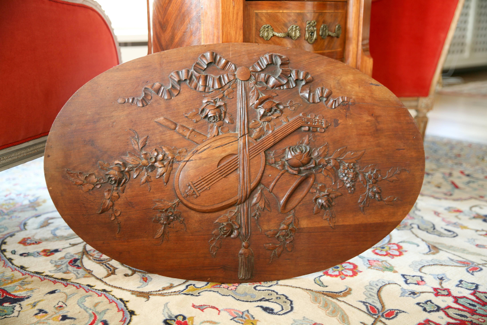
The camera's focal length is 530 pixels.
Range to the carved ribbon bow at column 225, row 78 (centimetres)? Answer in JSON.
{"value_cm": 103.0}
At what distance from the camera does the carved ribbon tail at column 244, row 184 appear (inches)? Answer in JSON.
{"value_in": 40.7}
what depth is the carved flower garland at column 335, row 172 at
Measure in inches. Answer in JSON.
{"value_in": 42.0}
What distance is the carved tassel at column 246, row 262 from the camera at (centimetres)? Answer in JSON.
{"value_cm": 106.4}
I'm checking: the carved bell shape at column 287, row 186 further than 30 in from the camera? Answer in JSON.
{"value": true}
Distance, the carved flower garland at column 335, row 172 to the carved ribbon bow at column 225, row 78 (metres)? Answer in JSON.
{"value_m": 0.289}
